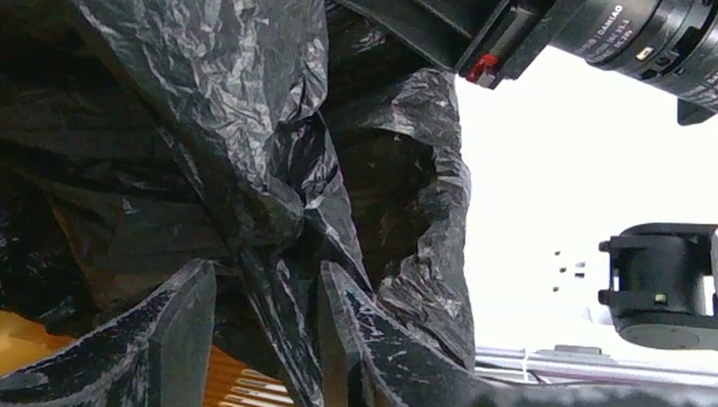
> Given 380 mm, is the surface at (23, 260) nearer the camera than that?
Yep.
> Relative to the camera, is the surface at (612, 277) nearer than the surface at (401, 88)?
Nope.
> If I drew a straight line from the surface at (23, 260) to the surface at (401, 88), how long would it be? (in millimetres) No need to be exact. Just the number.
212
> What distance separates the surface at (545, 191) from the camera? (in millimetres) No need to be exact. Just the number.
827
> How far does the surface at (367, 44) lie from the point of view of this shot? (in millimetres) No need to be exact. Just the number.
307
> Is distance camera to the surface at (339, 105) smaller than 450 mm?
Yep.
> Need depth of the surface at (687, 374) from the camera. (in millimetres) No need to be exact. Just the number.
800
